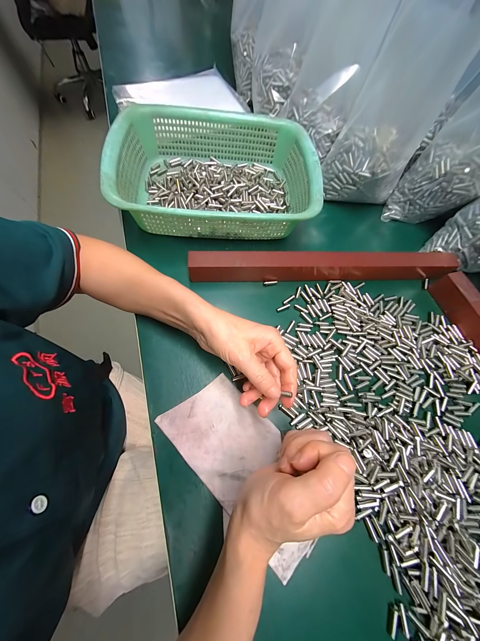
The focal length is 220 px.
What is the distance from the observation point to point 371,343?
29.7cm

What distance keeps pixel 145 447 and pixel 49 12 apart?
7.420ft

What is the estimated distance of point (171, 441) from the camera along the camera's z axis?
232mm

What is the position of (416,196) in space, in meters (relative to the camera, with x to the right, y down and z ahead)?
(0.297, -0.209, 0.364)

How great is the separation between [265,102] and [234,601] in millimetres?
701

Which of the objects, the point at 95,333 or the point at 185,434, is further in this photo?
the point at 95,333

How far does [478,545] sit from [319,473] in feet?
0.805

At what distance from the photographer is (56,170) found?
4.306ft

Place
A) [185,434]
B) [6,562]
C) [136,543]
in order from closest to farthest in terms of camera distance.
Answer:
[6,562], [185,434], [136,543]

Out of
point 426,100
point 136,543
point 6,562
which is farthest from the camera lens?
point 426,100

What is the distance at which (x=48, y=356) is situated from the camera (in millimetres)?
213

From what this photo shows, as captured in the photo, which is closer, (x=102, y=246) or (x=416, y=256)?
(x=102, y=246)

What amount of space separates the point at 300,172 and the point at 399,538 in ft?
1.589

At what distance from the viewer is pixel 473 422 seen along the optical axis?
26.7 cm

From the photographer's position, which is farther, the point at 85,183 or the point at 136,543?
the point at 85,183

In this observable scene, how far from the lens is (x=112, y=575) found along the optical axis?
0.274 metres

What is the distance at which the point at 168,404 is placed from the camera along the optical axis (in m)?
0.250

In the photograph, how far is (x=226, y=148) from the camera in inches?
15.40

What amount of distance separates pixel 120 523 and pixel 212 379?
219 mm

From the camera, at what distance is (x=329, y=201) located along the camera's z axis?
0.407m

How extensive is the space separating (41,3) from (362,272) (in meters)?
2.213

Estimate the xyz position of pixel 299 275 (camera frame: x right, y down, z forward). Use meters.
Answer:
(0.089, -0.068, 0.324)

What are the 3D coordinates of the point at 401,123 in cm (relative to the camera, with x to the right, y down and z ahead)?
(25.4, -30.8, 34.0)
